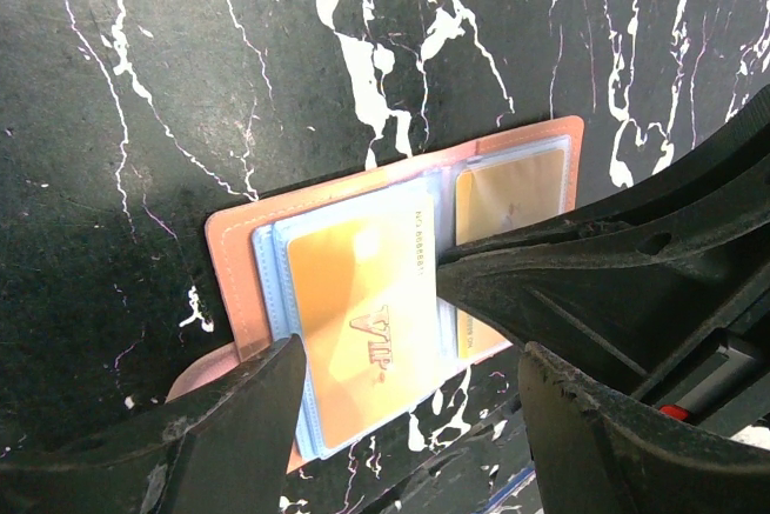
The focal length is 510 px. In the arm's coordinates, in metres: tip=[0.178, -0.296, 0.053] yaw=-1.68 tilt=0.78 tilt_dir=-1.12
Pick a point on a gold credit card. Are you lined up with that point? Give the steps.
Gold credit card: pixel (363, 261)
Where the gripper would land if lowered vertically: (352, 308)
Error right in the picture ≈ 0.006 m
Error up in the picture ≈ 0.016 m
Picture right, in the arm's axes = (cos(yaw), sin(yaw)) = (cos(-1.68), sin(-1.68)) = (-0.109, -0.994)
Picture up, in the arm's axes = (-sin(yaw), cos(yaw)) = (0.994, -0.109)
Move = error right × picture right + error up × picture up = 0.006 × (-0.109, -0.994) + 0.016 × (0.994, -0.109) = (0.015, -0.008) m
Target = tip + move = (0.178, -0.296) + (0.015, -0.008) = (0.193, -0.304) m
Length of the move = √(0.015² + (-0.008)²) = 0.017 m
Lined up (within 0.02 m)? 0.017 < 0.02, so yes
